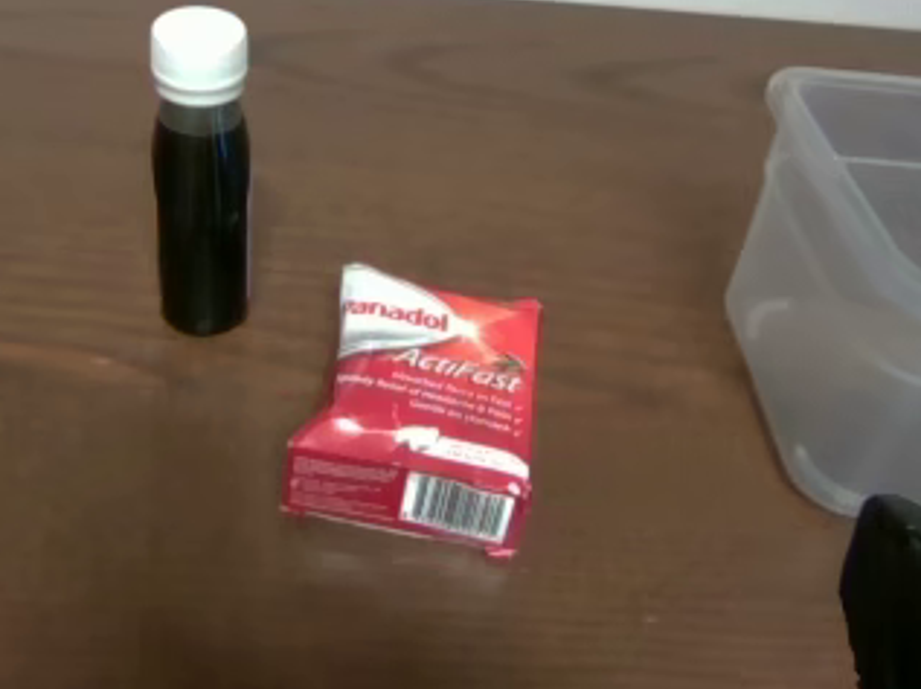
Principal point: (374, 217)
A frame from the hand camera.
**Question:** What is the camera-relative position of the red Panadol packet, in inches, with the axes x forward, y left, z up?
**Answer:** [10.5, -0.4, -2.7]

